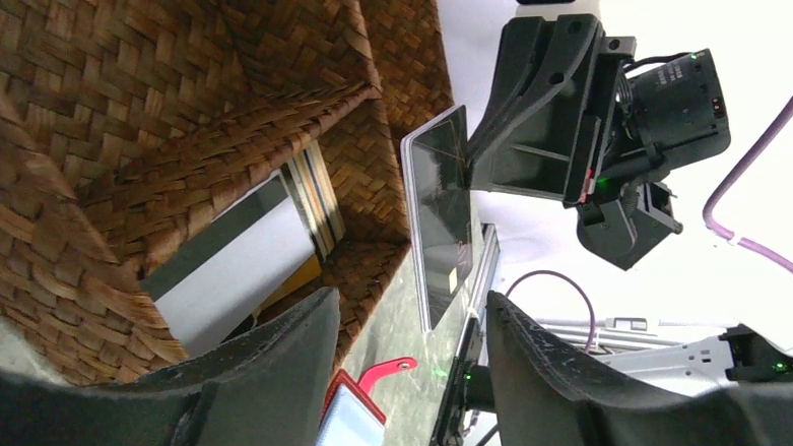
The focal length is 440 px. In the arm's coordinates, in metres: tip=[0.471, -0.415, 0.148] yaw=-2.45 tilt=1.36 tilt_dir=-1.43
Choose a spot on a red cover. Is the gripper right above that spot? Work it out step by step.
Red cover: pixel (362, 398)
Going straight down, the gripper lands at: (198, 293)
Error right in the image ≈ 0.190 m
Error up in the image ≈ -0.089 m
Image right, in the arm's axes = (cos(yaw), sin(yaw)) = (cos(-2.45), sin(-2.45)) = (-0.770, -0.638)
Image up, in the arm's axes = (-sin(yaw), cos(yaw)) = (0.638, -0.770)
Move = error right × image right + error up × image up = 0.190 × (-0.770, -0.638) + (-0.089) × (0.638, -0.770) = (-0.203, -0.053) m
Target = tip + move = (0.471, -0.415) + (-0.203, -0.053) = (0.268, -0.468) m
Distance to move = √((-0.203)² + (-0.053)²) = 0.210 m
Lined up (within 0.02 m)? 0.210 ≥ 0.02, so no
